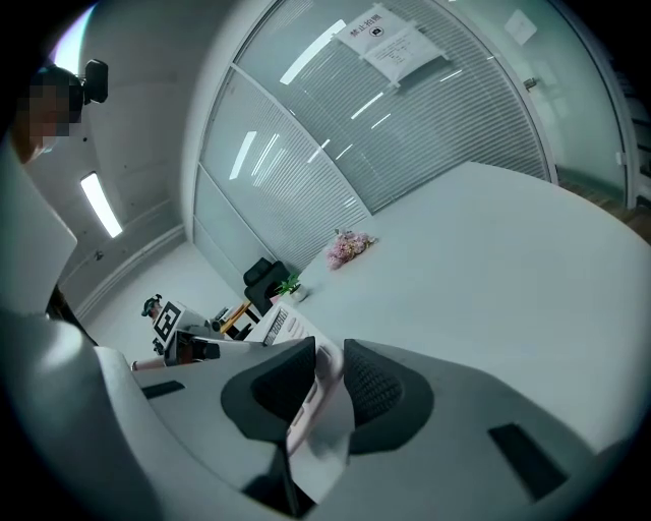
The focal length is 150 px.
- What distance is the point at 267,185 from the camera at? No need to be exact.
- 1.15 meters.
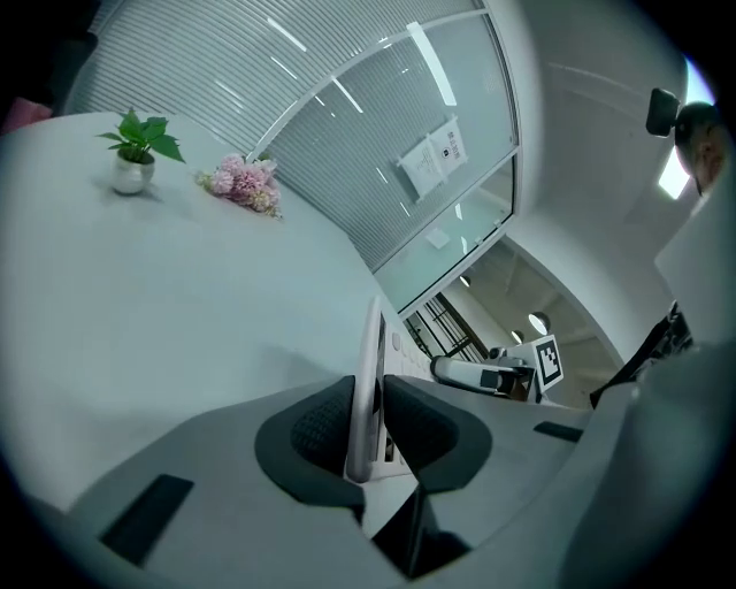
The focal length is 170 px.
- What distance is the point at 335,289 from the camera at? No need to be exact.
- 0.38 meters.
